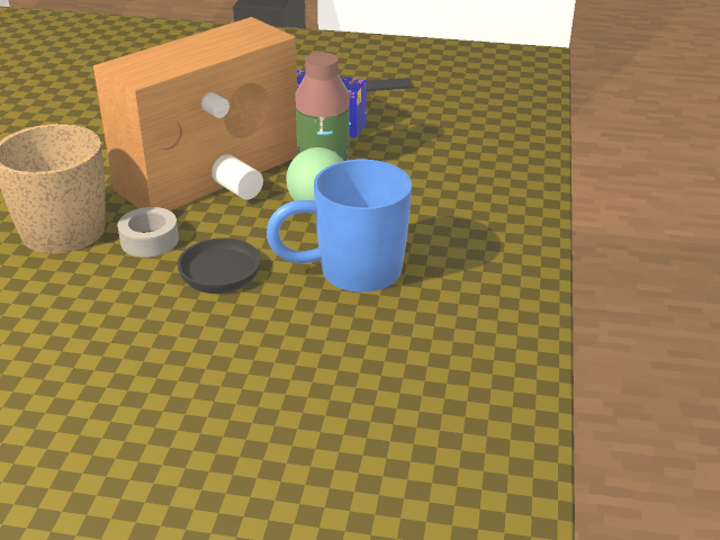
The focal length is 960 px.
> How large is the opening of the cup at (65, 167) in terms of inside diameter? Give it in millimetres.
79
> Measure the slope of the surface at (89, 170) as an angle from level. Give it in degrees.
88
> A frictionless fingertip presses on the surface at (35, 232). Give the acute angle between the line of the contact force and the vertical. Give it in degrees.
82
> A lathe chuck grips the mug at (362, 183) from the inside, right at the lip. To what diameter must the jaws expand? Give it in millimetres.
72
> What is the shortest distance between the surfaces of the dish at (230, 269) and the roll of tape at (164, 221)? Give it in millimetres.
22
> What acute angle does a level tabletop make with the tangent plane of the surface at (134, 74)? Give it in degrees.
0
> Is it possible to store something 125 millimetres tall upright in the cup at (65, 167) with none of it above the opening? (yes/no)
no
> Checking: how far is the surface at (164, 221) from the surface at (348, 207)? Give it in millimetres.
192
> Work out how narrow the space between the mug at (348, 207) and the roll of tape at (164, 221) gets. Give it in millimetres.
99
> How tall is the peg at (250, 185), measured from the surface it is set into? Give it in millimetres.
40
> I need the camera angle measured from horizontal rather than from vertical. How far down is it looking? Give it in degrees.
36
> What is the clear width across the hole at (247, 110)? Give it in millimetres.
52
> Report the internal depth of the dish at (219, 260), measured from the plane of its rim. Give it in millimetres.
9
